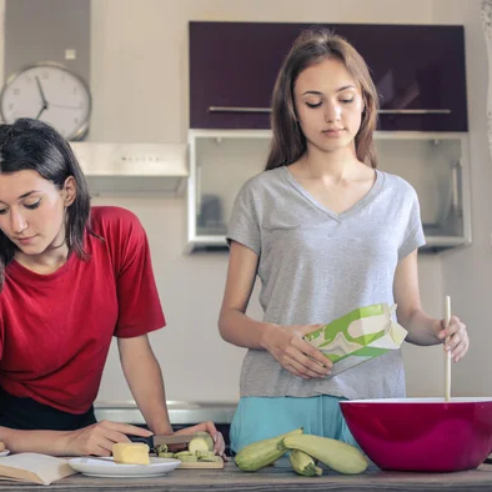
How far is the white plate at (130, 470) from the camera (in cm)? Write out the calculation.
Edges: (68, 464), (180, 464)
Actual size ≈ 14.5 cm
Size in pixels = 180 - 68 = 112 px
Focal length ≈ 910 px
Depth = focal length * actual size / size in pixels = 910 * 14.5 / 112 = 117.8 cm
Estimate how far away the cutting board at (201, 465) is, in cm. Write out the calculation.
Edges: (178, 465), (224, 464)
Actual size ≈ 6.5 cm
Size in pixels = sqrt((224 - 178)^2 + (465 - 464)^2) = 46 px
Depth = focal length * actual size / size in pixels = 910 * 6.5 / 46 = 128.6 cm
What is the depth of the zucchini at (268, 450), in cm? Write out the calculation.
Edges: (234, 461), (302, 433)
Actual size ≈ 9.9 cm
Size in pixels = sqrt((302 - 234)^2 + (461 - 433)^2) = 74 px
Depth = focal length * actual size / size in pixels = 910 * 9.9 / 74 = 121.7 cm
